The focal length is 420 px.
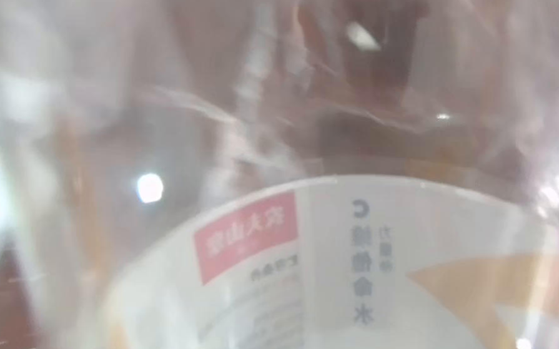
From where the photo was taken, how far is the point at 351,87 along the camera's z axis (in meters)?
0.122

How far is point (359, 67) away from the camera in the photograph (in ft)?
0.393

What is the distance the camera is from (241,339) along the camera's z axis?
124 mm

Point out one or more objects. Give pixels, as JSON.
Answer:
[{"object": "white-orange label", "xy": [360, 266]}]

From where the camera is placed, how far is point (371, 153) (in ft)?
0.416

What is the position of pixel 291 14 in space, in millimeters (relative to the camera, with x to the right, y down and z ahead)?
(4, -45, 123)

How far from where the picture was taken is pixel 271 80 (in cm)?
13.1

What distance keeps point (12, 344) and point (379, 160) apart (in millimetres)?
176

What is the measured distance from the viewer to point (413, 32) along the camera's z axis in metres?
0.111

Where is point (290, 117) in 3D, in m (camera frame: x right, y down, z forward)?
(0.004, -0.017, 0.133)

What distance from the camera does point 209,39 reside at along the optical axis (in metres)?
0.135

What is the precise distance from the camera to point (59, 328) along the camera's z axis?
198 millimetres
